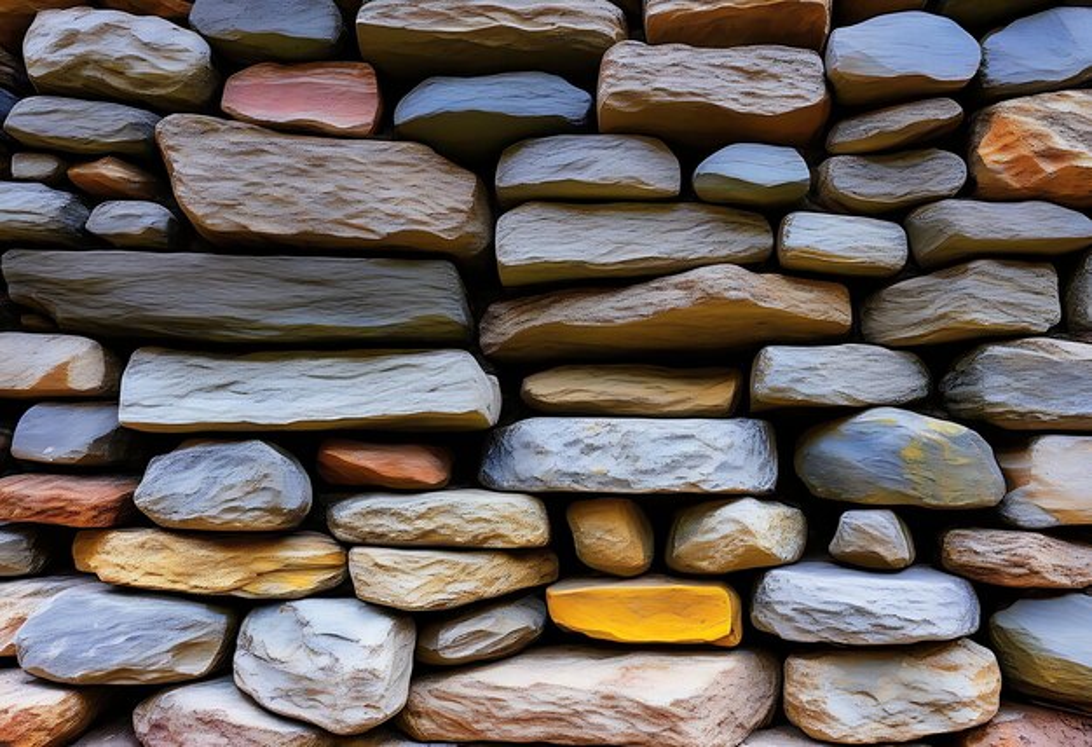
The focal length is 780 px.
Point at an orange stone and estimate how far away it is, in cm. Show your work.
Pixel: (307, 98)
Edge pixels: (224, 93), (381, 102)
Size in the image = sqrt((381 - 224)^2 + (102 - 93)^2) = 157 px
Real size: about 17.6 cm
Distance = focal length * real size / size in the image = 780 * 17.6 / 157 = 87.4 cm
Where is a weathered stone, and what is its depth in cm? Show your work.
Pixel: (306, 390)
Edge pixels: (124, 390), (498, 390)
Size in the image = 498 - 124 = 374 px
Real size: about 39.9 cm
Distance = focal length * real size / size in the image = 780 * 39.9 / 374 = 83.2 cm
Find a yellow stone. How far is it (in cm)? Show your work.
Pixel: (648, 609)
Edge pixels: (546, 604), (740, 616)
Size in the image = sqrt((740 - 546)^2 + (616 - 604)^2) = 194 px
Real size: about 20.5 cm
Distance = focal length * real size / size in the image = 780 * 20.5 / 194 = 82.4 cm
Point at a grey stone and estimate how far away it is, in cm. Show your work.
Pixel: (632, 456)
Edge pixels: (485, 456), (775, 456)
Size in the image = 775 - 485 = 290 px
Real size: about 30.7 cm
Distance = focal length * real size / size in the image = 780 * 30.7 / 290 = 82.6 cm
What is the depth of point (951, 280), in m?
0.832
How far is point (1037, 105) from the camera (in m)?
0.831
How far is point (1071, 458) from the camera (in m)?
0.804
